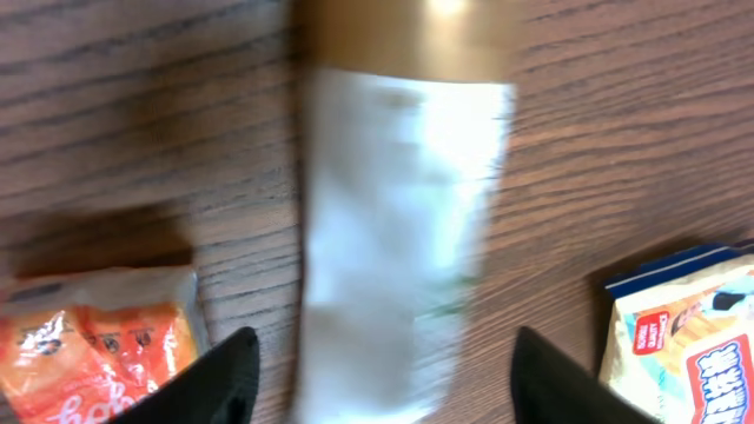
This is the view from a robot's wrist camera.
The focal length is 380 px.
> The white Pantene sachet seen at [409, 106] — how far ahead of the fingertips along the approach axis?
7.0 cm
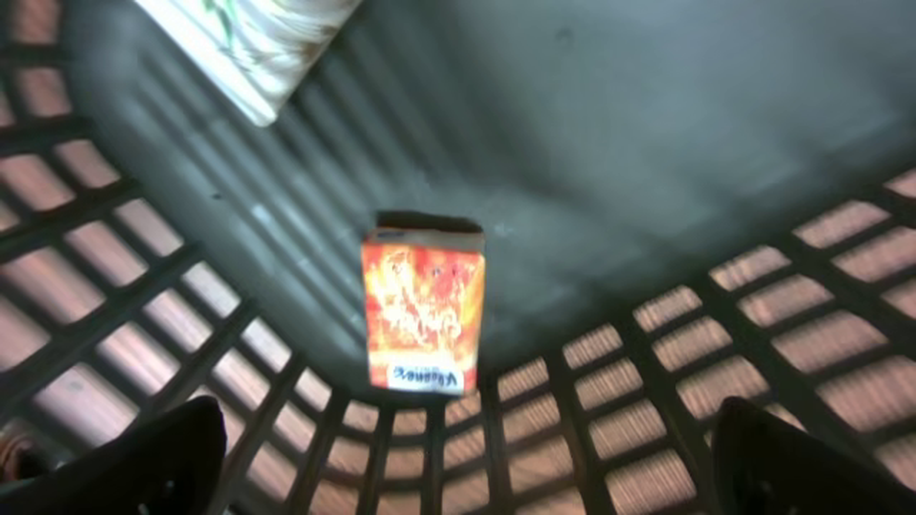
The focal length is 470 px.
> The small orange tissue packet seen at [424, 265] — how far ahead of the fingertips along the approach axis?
9.7 cm
